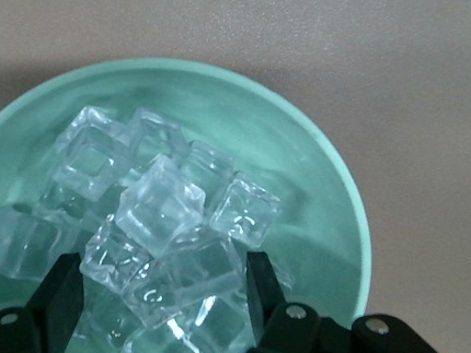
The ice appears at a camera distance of 15.4cm.
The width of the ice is 2.9cm.
